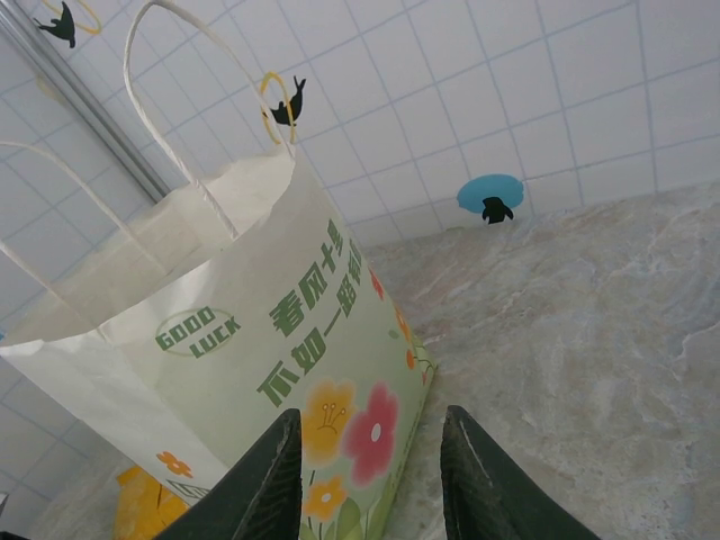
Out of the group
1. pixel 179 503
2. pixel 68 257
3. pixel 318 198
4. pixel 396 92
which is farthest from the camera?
pixel 68 257

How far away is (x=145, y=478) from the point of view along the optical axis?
485mm

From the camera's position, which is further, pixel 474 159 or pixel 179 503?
pixel 474 159

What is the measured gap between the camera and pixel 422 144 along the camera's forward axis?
1.890 ft

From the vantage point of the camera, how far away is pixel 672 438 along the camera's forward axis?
11.43 inches

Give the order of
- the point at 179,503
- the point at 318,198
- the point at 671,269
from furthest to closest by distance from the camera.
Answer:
the point at 179,503, the point at 671,269, the point at 318,198

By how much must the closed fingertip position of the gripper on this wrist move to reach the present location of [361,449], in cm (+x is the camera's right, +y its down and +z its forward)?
(-0.4, 8.1, 19.0)

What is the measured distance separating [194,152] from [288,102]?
0.222 metres

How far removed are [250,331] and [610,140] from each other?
46.3 centimetres

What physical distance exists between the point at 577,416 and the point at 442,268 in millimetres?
263

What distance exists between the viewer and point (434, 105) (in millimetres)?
534

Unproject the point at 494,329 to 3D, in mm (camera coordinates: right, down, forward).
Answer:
(130, 58, 440)

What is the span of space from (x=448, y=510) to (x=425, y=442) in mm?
311

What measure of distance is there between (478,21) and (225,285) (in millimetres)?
414

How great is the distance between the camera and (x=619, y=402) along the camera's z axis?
32.5 cm

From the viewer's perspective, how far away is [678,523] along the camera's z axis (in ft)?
0.838

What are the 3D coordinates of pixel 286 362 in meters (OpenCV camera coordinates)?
(-0.041, 0.048, 0.231)

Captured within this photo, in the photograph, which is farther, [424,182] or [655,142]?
[424,182]

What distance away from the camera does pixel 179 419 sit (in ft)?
0.693

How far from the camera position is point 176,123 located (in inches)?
27.68

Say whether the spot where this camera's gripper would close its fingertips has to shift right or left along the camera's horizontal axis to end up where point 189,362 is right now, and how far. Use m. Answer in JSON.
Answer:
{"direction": "left", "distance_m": 0.083}

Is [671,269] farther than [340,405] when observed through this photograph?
Yes

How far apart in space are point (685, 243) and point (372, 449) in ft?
1.135

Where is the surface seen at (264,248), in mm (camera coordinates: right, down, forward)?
(-47, -11, 210)

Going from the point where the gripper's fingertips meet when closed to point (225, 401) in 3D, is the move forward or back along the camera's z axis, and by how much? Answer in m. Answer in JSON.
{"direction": "forward", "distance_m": 0.123}

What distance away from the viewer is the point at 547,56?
0.455m

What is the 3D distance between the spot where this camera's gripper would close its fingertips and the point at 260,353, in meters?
0.136
